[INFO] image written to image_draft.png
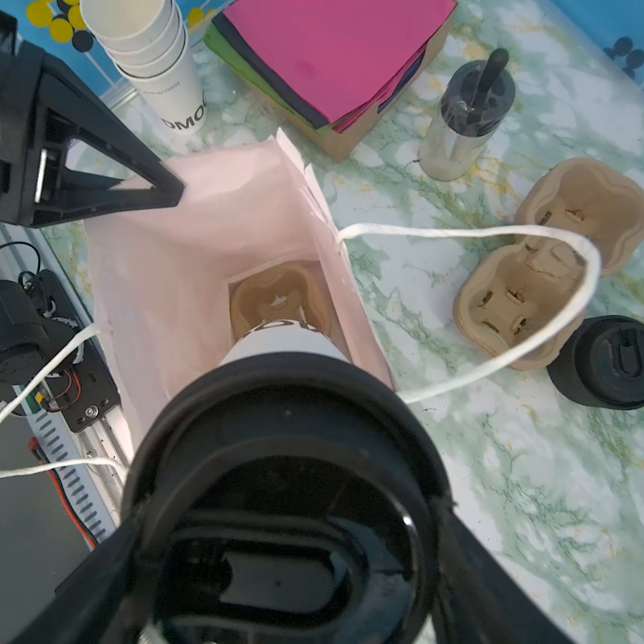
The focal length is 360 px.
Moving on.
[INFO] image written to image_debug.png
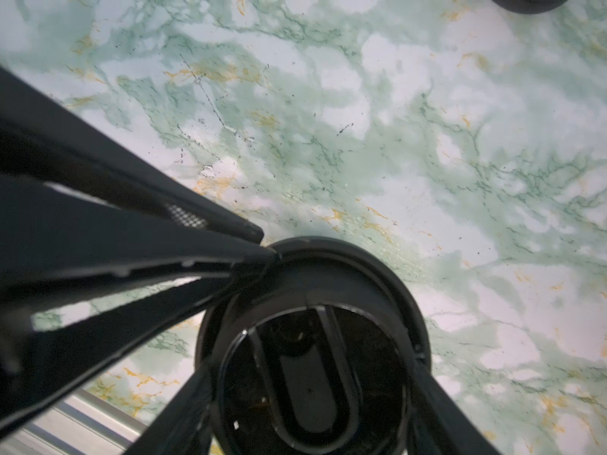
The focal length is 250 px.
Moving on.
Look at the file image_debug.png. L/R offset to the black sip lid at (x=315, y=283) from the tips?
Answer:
0.4 centimetres right
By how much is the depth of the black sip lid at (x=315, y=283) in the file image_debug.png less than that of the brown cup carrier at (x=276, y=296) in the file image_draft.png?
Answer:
35.2 centimetres
